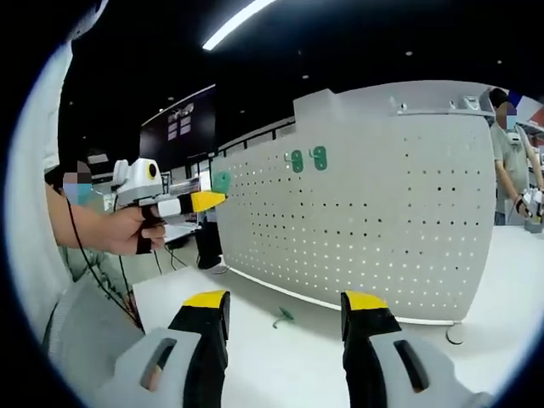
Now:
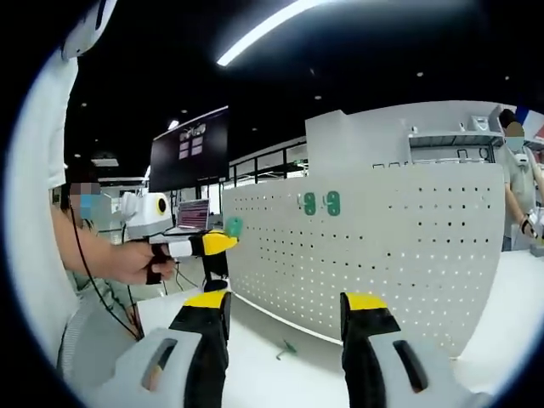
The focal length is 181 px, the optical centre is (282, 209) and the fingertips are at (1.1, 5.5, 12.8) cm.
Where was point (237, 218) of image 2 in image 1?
[225, 174]
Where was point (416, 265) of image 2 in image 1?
[408, 228]
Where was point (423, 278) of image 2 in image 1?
[417, 244]
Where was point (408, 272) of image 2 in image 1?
[401, 237]
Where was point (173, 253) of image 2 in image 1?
[163, 213]
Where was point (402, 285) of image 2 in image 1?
[395, 252]
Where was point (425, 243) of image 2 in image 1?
[416, 207]
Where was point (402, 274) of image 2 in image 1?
[395, 239]
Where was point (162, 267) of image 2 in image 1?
[152, 232]
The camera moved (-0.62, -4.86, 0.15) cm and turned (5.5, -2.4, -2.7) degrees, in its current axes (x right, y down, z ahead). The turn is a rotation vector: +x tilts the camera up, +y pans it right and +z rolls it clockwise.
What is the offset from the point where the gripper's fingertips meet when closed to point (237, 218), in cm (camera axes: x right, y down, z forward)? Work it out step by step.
Match in image 1: (225, 174)
Lens distortion: too large to triangulate
Depth by eye ≈ 25.1 cm
Right of the camera ≈ -6.4 cm
Down from the camera ≈ 1.3 cm
Offset = (right, down, depth) - fingertips = (-6.4, 1.3, 25.1) - (1.1, 5.5, 12.8) = (-7.5, -4.2, 12.3) cm
Would closing now pinch that exact spot? no
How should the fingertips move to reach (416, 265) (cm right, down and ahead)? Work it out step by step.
Match in image 1: (408, 228)
Lens distortion: too large to triangulate
Depth by eye ≈ 21.9 cm
Right of the camera ≈ 21.3 cm
Down from the camera ≈ 9.0 cm
Offset = (right, down, depth) - fingertips = (21.3, 9.0, 21.9) - (1.1, 5.5, 12.8) = (20.2, 3.5, 9.1) cm
Would closing now pinch that exact spot? no
